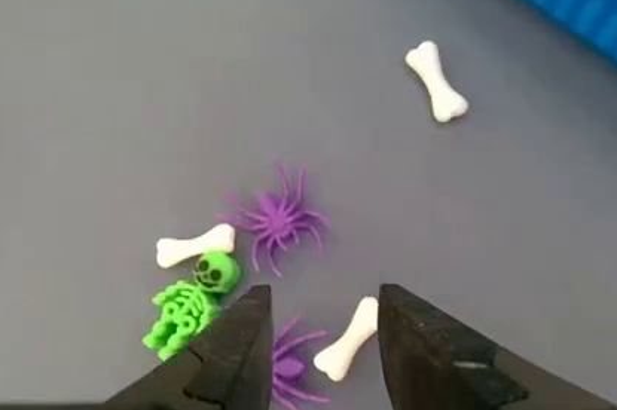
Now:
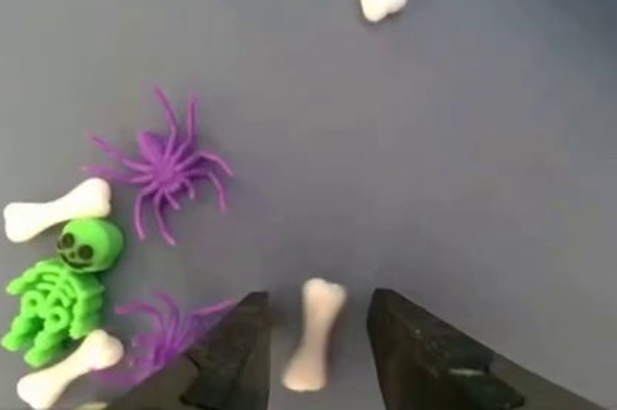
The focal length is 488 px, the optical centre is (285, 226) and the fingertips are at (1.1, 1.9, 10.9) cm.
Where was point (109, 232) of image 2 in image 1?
[232, 263]
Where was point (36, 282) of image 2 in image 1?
[175, 296]
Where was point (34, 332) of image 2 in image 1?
[168, 334]
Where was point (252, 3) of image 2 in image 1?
[351, 106]
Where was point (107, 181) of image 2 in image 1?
[234, 227]
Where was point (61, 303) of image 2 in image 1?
[192, 313]
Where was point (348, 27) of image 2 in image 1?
[421, 125]
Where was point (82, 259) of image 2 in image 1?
[212, 280]
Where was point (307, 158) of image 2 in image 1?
[386, 219]
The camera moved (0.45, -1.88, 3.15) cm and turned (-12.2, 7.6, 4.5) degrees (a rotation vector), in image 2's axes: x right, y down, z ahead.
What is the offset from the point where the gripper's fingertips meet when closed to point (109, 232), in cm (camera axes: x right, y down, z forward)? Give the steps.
Same point in image 1: (232, 263)
Lens distortion: small
With the camera's turn undone = (232, 263) rotated by (12.2, -7.6, -4.5) degrees = (163, 165)
Shift in y = 165 − 232 = -67 px
Pixels from centre = 165 − 226 = -61 px
Depth = (focal length × move down − pixels from centre × move ahead) / shift = (488 × (-1.88) − (-61) × 3.15) / (-67) = (-917.44 − (-192.15)) / (-67) = -725.29 / (-67) = 10.8 cm
Right of the camera = (x − centre x) × depth / focal length = (109 − 285) × 10.8 / 488 = -3.9 cm
Down from the camera = (y − centre y) × depth / focal length = (232 − 226) × 10.8 / 488 = 0.1 cm
From the fingertips = (right, down, depth) − fingertips = (-3.9, 0.1, 10.8) − (1.1, 1.9, 10.9) = (-5.0, -1.8, -0.1) cm
Between the fingers? maybe
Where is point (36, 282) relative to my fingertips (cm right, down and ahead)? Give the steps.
Same point in image 1: (175, 296)
Lens distortion: small
With the camera's turn undone = (175, 296) rotated by (12.2, -7.6, -4.5) degrees = (108, 203)
Shift in y = 203 − 282 = -79 px
Pixels from centre = 203 − 226 = -23 px
Depth = (focal length × move down − pixels from centre × move ahead) / shift = (488 × (-1.88) − (-23) × 3.15) / (-79) = (-917.44 − (-72.45)) / (-79) = -844.99 / (-79) = 10.7 cm
Right of the camera = (x − centre x) × depth / focal length = (36 − 285) × 10.7 / 488 = -5.5 cm
Down from the camera = (y − centre y) × depth / focal length = (282 − 226) × 10.7 / 488 = 1.2 cm
From the fingertips = (right, down, depth) − fingertips = (-5.5, 1.2, 10.7) − (1.1, 1.9, 10.9) = (-6.6, -0.7, -0.2) cm
Between the fingers? no
